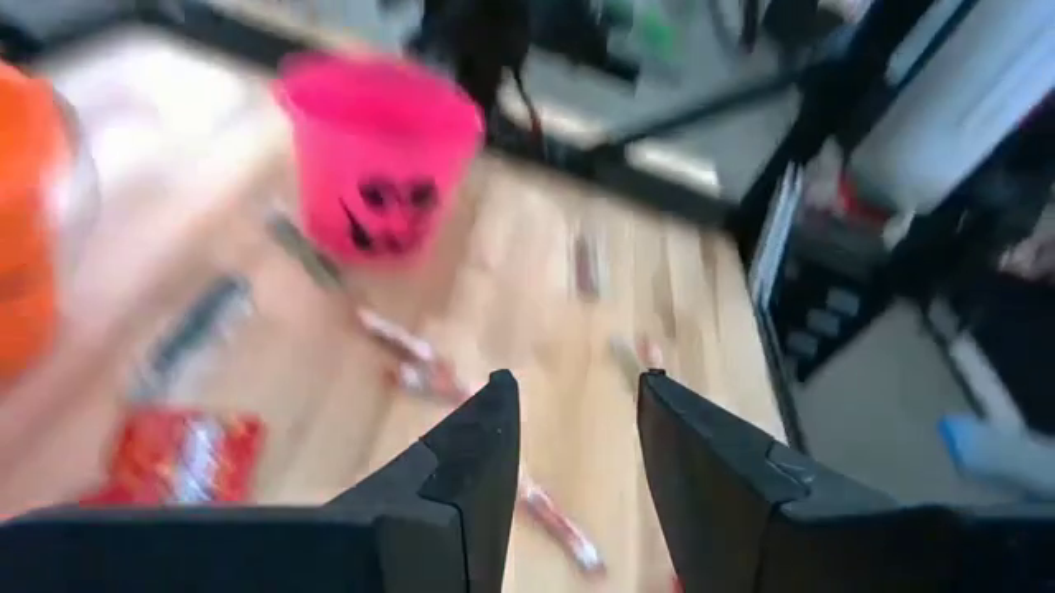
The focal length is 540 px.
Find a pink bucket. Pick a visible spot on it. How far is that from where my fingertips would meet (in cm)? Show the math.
Where the fingertips would meet: at (581, 395), depth ~ 11.0 cm
Pink bucket: at (381, 157), depth ~ 35.7 cm
Forward = object depth - fingertip depth = 35.7 - 11.0 = 24.7 cm
Right of the fingertips ~ -11.1 cm
Down from the fingertips ~ -11.6 cm
Straight-line distance = sqrt(forward**2 + right**2 + down**2) = sqrt(24.7**2 + (-11.1)**2 + (-11.6)**2) = 29.5 cm
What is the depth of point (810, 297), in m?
0.708
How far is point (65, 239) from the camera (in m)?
0.363
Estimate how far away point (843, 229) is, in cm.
72.7
